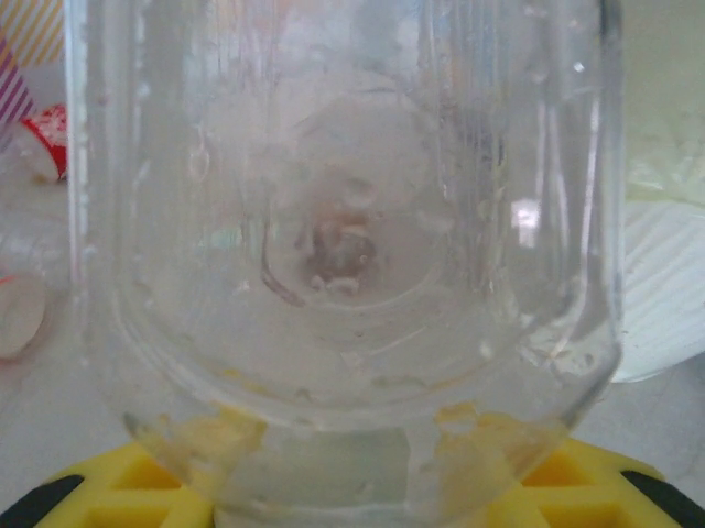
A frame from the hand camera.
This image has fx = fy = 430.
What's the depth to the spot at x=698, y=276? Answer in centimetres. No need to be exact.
28
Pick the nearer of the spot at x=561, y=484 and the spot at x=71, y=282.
spot at x=561, y=484
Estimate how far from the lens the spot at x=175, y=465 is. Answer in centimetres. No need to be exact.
7
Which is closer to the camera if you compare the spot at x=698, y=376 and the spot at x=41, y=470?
spot at x=41, y=470
